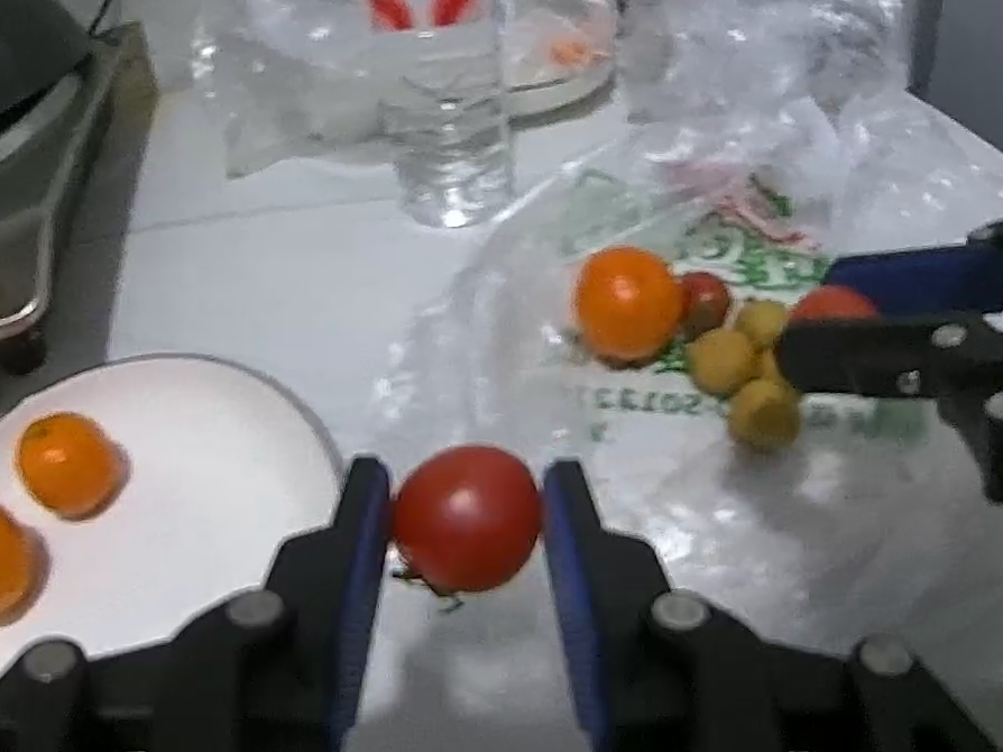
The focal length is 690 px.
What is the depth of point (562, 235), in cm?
29.7
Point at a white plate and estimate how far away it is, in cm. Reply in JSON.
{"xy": [231, 468], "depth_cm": 24.0}
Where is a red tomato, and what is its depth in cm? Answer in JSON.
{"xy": [468, 509], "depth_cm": 11.4}
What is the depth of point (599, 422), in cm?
25.4
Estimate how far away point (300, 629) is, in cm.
7.7
